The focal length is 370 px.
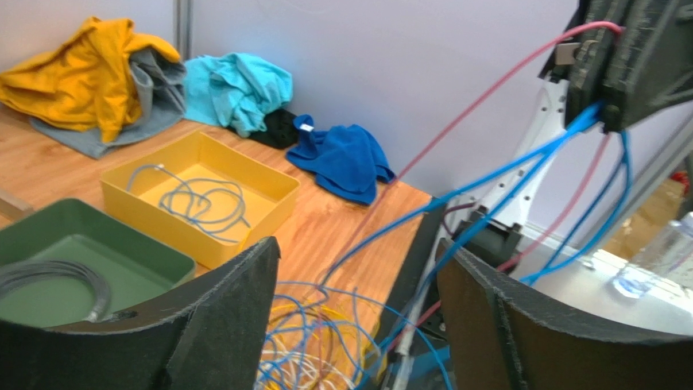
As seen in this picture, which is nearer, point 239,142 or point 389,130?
point 239,142

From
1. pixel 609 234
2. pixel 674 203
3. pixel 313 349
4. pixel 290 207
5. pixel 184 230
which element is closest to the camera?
pixel 313 349

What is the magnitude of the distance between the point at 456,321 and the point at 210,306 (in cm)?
7.3

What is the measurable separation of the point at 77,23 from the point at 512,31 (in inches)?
30.35

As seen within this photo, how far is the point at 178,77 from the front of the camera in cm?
70.0

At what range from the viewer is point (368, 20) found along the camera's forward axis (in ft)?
2.38

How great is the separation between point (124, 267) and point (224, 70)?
45.0 cm

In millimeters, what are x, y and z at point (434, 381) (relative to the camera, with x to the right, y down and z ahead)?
(105, 221, 433)

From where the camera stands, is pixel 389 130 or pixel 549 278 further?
pixel 389 130

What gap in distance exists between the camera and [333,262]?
0.55 metres

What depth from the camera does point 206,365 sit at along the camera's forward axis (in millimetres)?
80

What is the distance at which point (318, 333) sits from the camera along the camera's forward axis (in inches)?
17.55

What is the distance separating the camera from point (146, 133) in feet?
2.18

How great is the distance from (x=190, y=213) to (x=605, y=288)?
73.8cm

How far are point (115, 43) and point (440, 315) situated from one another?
62.8cm

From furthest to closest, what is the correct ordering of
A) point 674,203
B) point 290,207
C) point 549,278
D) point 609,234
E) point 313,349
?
point 674,203, point 609,234, point 549,278, point 290,207, point 313,349

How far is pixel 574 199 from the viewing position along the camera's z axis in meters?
0.71

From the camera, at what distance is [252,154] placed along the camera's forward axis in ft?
2.36

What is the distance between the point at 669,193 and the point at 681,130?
2347mm

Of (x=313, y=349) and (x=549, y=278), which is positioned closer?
(x=313, y=349)

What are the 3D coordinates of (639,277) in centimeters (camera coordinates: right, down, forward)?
(54.1, 15.2, 66.0)

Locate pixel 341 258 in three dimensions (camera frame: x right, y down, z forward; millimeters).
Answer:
(-7, 95, 560)

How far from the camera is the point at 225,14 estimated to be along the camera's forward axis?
0.84m
